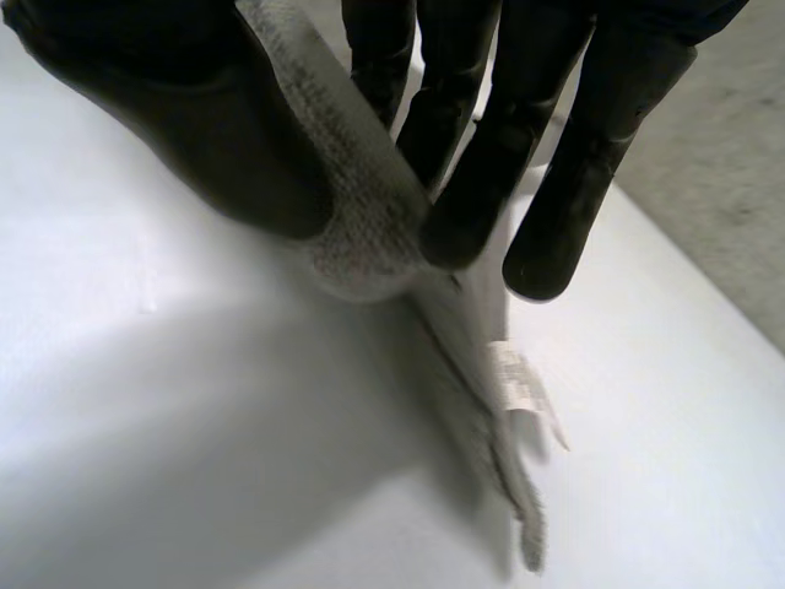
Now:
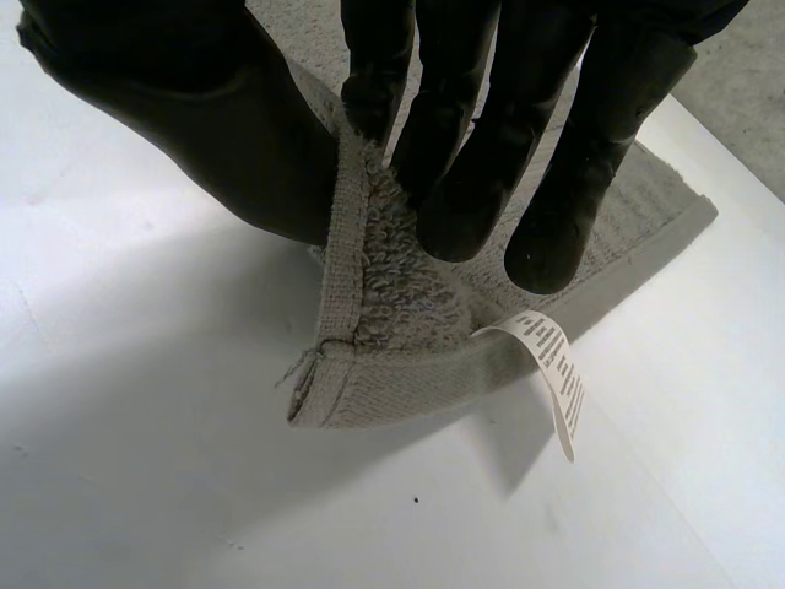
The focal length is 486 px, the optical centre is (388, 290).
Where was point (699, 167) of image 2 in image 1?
[658, 281]
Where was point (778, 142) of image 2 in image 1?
[731, 254]
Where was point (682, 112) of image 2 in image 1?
[641, 218]
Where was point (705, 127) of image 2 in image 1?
[664, 233]
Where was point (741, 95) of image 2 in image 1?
[695, 206]
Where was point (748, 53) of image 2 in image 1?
[699, 169]
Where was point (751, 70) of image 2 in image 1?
[702, 184]
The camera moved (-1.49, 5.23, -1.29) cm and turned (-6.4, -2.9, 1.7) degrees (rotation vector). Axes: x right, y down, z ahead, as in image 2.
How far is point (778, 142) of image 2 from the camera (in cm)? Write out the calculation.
In image 1: (731, 254)
Lens distortion: small
With the camera's turn undone = (731, 254) rotated by (6.4, 2.9, -1.7) degrees = (773, 185)
Disparity in y = 185 − 142 = 43 px
Pixels from centre = 185 − 290 = -105 px
Depth = (focal length × move down − pixels from centre × move ahead) / disparity = (486 × 5.23 − (-105) × (-1.29)) / 43 = (2541.78 − 135.45) / 43 = 2406.33 / 43 = 56.0 cm
